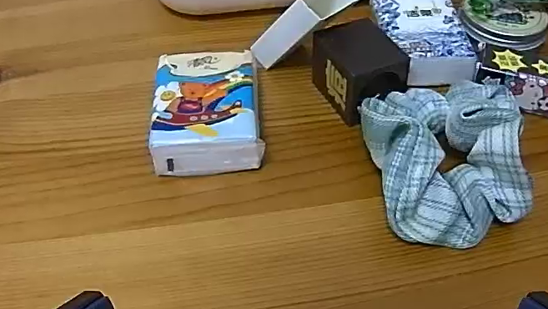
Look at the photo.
1. Between the claim that the blue-white packet near (424,34) is further left than the tissue pack and the claim that the tissue pack is further left than the blue-white packet near (424,34), which is correct, the second claim or the first claim?
the second claim
2. If this photo were flipped top-to-bottom, on which side of centre would the blue-white packet near (424,34) be: right or left?
right
